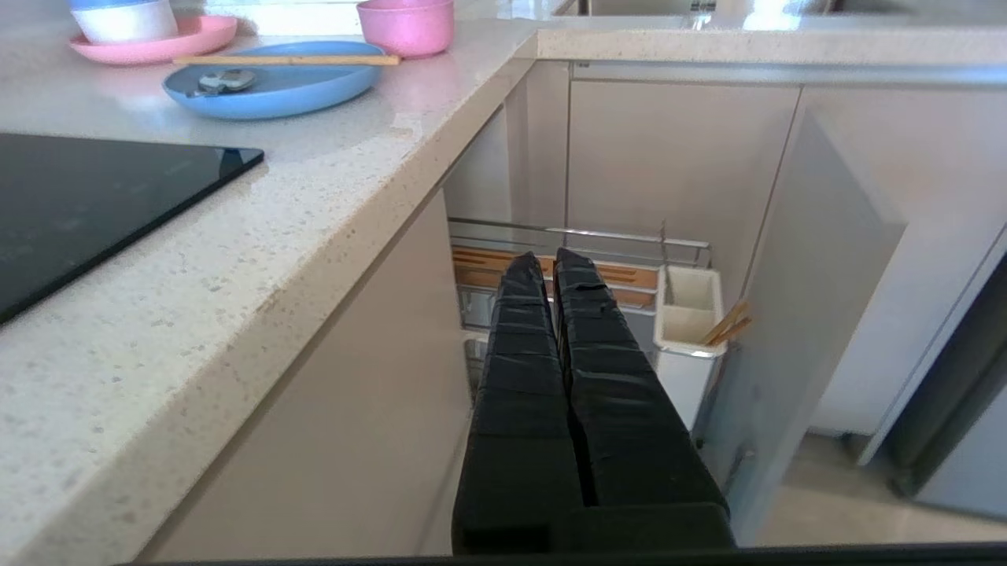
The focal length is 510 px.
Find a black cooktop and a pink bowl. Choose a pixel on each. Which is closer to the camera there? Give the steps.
Black cooktop: pixel (92, 191), depth ≈ 31.5 cm
Pink bowl: pixel (407, 26), depth ≈ 56.3 cm
Compare the depths: 31.5 < 56.3
Closer to the camera: black cooktop
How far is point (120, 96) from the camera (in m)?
0.524
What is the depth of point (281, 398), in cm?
28.7
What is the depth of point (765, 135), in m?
0.724
